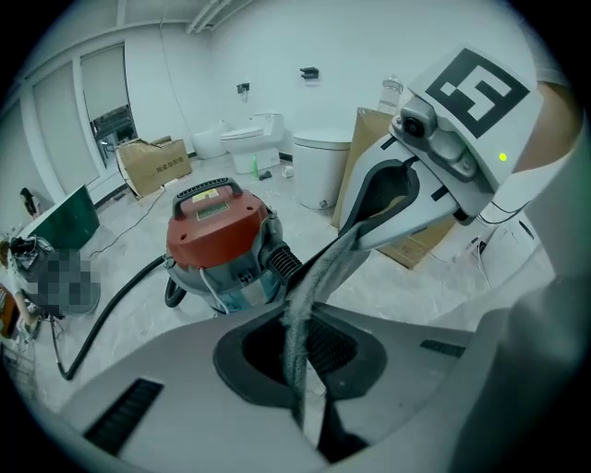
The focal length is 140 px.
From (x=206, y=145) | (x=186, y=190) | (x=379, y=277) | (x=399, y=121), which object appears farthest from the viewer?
(x=206, y=145)

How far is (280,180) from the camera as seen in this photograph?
4.378ft

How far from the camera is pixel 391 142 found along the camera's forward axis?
3.85 inches

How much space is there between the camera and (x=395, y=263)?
0.69 meters

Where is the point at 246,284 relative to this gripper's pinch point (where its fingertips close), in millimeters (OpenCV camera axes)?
(-101, 44, 141)

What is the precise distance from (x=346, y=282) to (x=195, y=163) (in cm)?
260.6

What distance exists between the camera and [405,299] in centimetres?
53.7

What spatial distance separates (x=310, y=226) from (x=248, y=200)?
2.107 feet

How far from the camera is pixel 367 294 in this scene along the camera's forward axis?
574mm

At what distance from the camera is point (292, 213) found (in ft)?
3.17

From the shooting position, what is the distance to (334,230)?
85.8 cm

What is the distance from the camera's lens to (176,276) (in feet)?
0.79

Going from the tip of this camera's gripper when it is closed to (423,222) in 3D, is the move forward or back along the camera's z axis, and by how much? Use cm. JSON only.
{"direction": "back", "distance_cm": 2.8}

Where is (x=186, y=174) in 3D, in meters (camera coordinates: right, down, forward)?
(-1.433, -0.788, 1.500)

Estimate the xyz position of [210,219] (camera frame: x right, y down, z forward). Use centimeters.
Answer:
(-14.8, -2.4, 22.2)

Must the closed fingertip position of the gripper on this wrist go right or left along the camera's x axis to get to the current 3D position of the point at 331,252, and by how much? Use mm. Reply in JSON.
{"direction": "right", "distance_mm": 24}

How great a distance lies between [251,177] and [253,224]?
4.321ft

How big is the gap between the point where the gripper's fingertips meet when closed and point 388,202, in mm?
146

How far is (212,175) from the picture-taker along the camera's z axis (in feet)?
4.77

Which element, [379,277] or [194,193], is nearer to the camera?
[194,193]

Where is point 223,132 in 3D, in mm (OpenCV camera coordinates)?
(-1199, -1686, 1878)

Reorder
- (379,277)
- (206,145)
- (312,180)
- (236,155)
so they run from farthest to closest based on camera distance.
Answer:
(206,145) > (236,155) > (312,180) > (379,277)

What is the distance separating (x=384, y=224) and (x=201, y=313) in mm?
699

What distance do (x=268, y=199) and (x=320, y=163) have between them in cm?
52.2

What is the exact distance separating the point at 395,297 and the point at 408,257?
22.8 centimetres

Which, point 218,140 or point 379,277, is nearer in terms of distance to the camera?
point 379,277

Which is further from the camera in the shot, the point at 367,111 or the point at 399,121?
the point at 367,111
